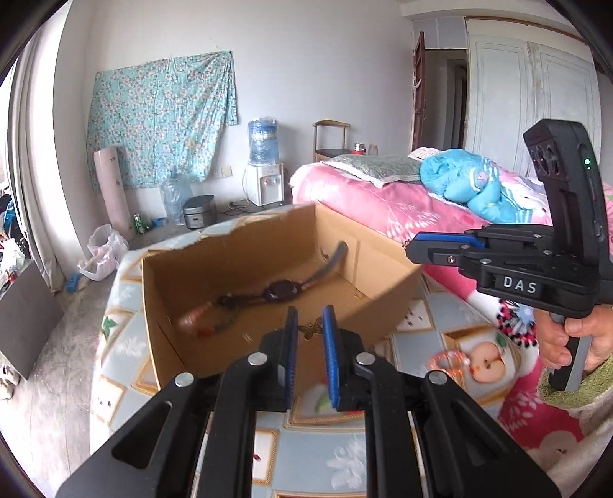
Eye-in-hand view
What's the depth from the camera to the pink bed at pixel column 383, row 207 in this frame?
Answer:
It's roughly 608 mm from the lens.
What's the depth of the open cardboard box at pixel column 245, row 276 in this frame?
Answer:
It's roughly 378 mm from the lens.
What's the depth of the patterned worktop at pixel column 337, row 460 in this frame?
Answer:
It's roughly 167 mm from the lens.
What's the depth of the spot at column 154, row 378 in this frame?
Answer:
It's roughly 231 mm from the lens.
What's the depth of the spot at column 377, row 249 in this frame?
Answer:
It's roughly 317 mm from the lens.
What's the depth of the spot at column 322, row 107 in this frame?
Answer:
It's roughly 1960 mm from the lens.
